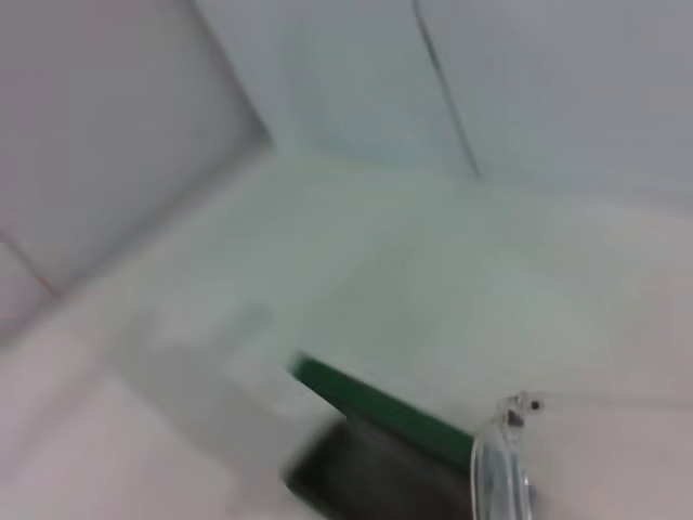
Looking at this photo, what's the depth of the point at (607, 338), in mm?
456 mm.
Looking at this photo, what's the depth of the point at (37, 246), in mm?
818 mm.
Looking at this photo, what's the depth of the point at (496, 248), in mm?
575 mm.
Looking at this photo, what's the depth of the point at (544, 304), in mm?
502 mm.
